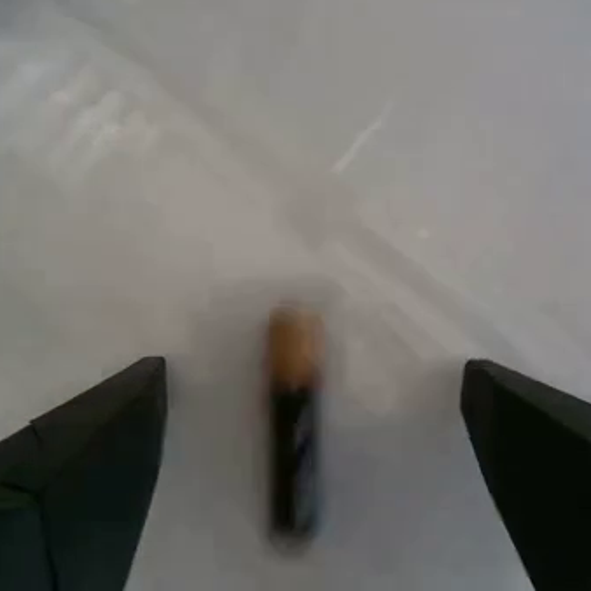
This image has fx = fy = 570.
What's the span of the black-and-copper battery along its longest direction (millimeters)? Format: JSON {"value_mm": 48}
